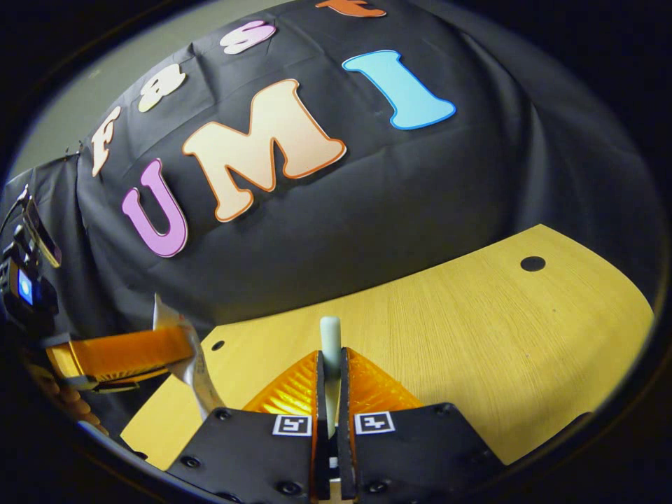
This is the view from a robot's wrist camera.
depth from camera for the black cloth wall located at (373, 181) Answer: Approx. 44.8 cm
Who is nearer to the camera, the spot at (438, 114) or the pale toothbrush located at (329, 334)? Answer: The pale toothbrush located at (329, 334)
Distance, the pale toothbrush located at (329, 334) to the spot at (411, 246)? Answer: Approx. 39.5 cm
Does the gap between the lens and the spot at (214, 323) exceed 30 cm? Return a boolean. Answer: True
